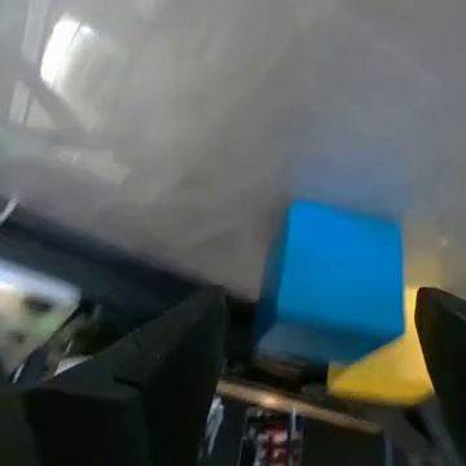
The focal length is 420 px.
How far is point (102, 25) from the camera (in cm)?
6.9
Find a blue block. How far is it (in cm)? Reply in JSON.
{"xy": [330, 311], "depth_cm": 9.0}
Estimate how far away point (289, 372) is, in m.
0.178
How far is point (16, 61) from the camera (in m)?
0.078
